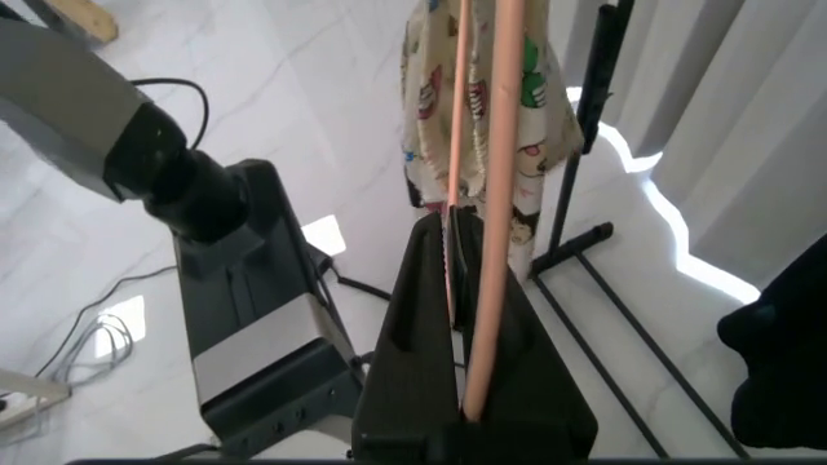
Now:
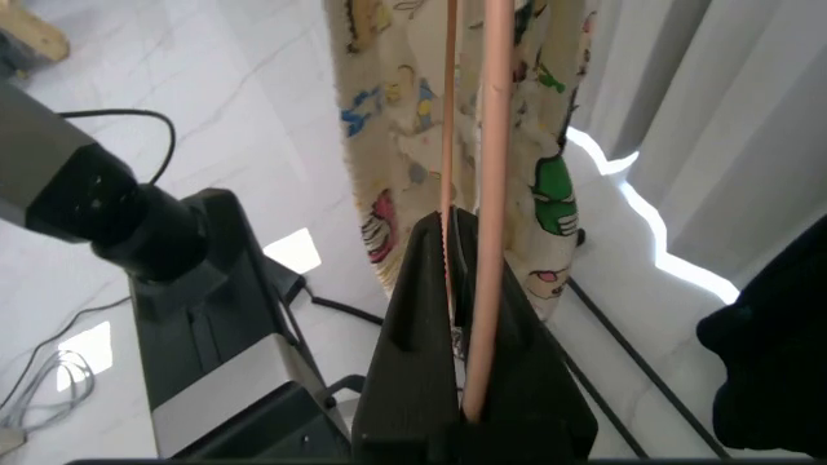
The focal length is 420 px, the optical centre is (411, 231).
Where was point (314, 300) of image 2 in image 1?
[340, 280]
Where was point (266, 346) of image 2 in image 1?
[299, 305]
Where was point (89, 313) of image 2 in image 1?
[130, 281]
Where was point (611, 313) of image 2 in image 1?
[635, 308]
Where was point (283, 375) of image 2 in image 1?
[313, 331]
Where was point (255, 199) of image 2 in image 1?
[286, 180]
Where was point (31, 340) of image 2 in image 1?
[77, 303]
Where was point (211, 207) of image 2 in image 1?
[251, 176]
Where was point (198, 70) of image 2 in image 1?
[236, 54]
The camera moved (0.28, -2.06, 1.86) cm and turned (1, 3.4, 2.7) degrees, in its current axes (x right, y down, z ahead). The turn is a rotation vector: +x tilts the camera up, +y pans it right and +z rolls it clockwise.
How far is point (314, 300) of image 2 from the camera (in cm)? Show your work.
Match in image 1: (340, 280)
Lens distortion: small
With the camera's turn undone = (340, 280) rotated by (-1, -3.4, -2.7) degrees = (316, 292)
Parallax in y = 292 − 300 = -8 px, too small to triangulate
Depth by eye ≈ 121.4 cm
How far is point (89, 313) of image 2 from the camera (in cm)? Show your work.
Match in image 1: (130, 281)
Lens distortion: small
With the camera's turn undone = (130, 281) rotated by (-1, -3.4, -2.7) degrees = (95, 305)
Parallax in y = 305 − 313 = -8 px, too small to triangulate
Depth by eye ≈ 127.1 cm
